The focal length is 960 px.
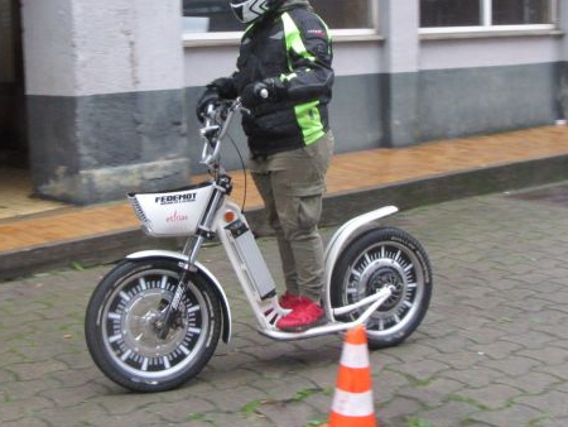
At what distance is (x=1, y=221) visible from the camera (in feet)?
24.7

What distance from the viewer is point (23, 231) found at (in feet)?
23.6

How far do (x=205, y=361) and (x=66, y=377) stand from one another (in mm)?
729

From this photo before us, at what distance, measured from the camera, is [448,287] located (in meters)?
6.43

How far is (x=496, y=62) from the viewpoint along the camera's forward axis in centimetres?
1226

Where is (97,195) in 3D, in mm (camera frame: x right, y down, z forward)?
(-1533, -154, 7913)

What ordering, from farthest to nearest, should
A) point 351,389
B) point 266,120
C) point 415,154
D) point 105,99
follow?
point 415,154 → point 105,99 → point 266,120 → point 351,389

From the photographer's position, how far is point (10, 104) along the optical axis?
10.4 m

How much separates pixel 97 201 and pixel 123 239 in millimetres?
924

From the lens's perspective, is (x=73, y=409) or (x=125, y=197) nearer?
(x=73, y=409)

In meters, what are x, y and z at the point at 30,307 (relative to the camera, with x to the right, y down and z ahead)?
(-1.59, 0.59, 6.07)

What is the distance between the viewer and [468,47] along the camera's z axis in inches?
469

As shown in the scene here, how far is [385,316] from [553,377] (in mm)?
919

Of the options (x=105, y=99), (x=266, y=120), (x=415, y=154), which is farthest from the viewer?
(x=415, y=154)

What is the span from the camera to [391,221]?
864 cm

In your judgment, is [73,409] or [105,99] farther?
[105,99]

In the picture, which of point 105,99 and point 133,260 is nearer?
point 133,260

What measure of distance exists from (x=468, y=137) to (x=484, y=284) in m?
5.70

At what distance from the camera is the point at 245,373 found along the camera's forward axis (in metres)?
4.94

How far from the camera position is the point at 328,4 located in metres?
10.4

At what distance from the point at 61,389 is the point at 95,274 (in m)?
2.15

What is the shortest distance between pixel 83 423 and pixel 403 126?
24.1 ft

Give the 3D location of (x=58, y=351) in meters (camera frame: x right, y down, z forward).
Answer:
(-1.22, 0.74, 5.26)
